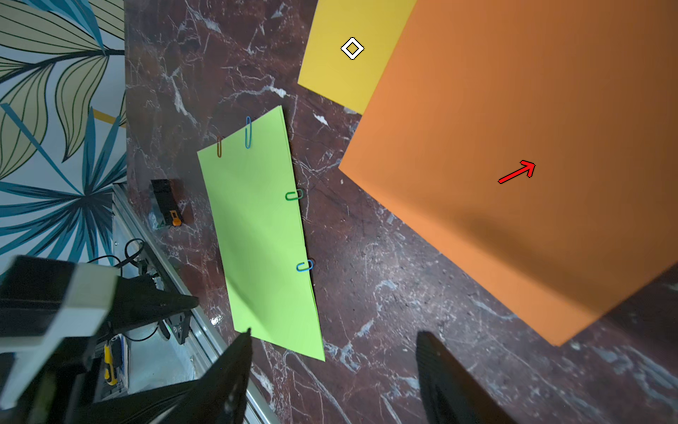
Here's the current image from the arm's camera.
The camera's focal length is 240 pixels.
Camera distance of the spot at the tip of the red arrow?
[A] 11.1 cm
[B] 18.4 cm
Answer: [A] 11.1 cm
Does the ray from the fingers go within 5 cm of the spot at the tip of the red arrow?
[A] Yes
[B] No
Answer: [B] No
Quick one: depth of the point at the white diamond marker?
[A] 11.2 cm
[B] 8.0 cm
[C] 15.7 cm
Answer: [C] 15.7 cm
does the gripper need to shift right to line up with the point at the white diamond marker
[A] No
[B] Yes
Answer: [B] Yes
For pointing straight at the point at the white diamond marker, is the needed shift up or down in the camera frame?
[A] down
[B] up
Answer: [B] up
